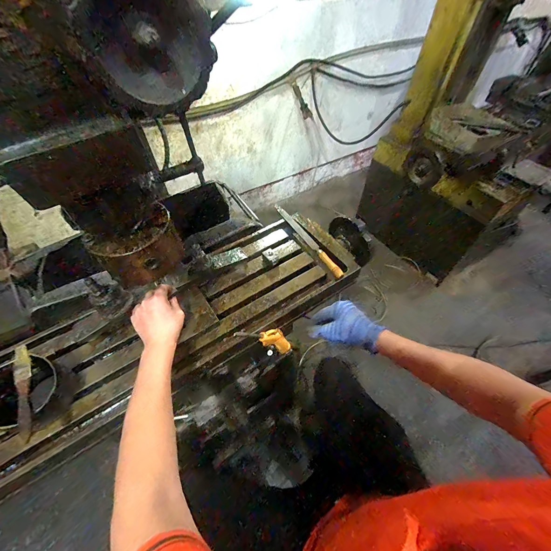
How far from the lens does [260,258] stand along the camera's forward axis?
2.040 ft

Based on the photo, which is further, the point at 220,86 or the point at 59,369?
the point at 220,86

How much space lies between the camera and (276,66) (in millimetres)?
1439

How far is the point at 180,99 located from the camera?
247mm

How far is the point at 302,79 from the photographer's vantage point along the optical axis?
5.013ft

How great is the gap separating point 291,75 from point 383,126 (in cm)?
66.7

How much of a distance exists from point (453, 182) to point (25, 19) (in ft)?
4.191

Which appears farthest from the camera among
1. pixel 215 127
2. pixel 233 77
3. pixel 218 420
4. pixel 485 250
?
pixel 215 127

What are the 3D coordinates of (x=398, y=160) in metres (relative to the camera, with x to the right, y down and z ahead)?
(0.711, -0.665, 1.534)

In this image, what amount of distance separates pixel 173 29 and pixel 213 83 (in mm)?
1409

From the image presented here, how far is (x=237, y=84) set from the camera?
1.410 m

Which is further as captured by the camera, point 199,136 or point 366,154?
point 366,154

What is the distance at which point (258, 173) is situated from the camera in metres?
1.924

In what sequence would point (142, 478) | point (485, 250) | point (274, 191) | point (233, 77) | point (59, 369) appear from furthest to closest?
1. point (274, 191)
2. point (233, 77)
3. point (485, 250)
4. point (59, 369)
5. point (142, 478)

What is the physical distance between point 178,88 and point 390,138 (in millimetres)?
1631

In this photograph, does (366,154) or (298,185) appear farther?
(366,154)

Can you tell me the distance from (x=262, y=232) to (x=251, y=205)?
139.8 cm

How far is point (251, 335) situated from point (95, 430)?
0.303m

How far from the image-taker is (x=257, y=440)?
0.592 m

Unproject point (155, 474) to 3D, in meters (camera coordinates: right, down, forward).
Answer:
(-0.122, 0.204, 0.271)

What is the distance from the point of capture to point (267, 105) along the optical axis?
159.5 cm

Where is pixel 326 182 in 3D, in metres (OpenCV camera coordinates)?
(0.440, -0.797, 2.284)

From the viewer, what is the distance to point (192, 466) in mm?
527
